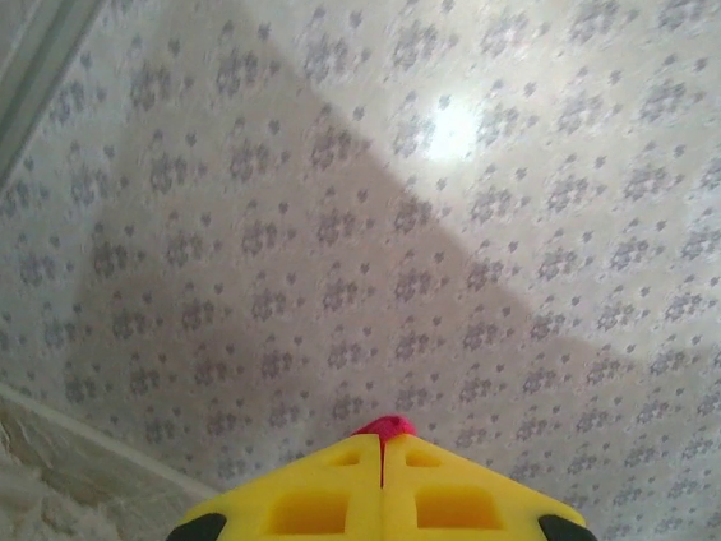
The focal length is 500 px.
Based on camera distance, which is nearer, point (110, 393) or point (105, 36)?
point (105, 36)

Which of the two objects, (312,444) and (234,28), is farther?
(312,444)

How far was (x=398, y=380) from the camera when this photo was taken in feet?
2.157

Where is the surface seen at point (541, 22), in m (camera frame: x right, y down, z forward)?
(0.172, -0.236, 0.470)

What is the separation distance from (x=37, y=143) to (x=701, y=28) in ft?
2.195

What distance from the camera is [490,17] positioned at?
1.533 feet

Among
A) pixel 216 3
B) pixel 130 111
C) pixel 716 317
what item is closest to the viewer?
pixel 216 3

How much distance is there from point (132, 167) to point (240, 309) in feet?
0.645

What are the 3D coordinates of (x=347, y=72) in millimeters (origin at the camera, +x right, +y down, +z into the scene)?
(-12, -193, 487)

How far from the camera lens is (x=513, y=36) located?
475 mm

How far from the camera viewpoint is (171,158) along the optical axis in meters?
0.523

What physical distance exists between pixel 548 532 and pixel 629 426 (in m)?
0.767

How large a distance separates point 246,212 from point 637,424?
61.3 cm

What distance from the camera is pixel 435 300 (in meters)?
0.604

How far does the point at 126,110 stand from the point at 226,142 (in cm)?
10.0

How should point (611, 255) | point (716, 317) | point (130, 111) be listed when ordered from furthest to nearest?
1. point (716, 317)
2. point (611, 255)
3. point (130, 111)

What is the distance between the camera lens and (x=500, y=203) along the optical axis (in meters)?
0.551

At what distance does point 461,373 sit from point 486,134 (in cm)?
30.8

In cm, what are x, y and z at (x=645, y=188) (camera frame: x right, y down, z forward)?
(31.6, -9.2, 54.5)

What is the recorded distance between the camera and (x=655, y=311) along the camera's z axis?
0.618m

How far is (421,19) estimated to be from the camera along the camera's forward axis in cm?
46.8

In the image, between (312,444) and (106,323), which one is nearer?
(106,323)

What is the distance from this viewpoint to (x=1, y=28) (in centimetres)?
40.6
